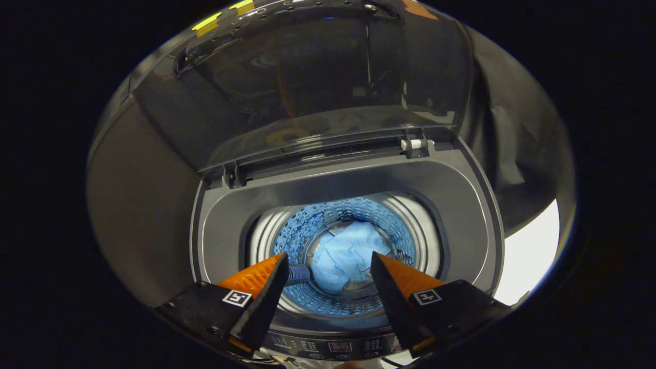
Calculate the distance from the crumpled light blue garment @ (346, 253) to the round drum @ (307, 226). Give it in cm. 8.4 cm
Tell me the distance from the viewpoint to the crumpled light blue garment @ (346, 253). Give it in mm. 254 mm
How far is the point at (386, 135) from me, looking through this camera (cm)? 17.9 cm
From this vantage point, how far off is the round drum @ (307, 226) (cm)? 28.0 cm
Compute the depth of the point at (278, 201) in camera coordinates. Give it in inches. 9.6 in
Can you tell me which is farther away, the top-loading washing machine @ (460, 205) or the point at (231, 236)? The point at (231, 236)
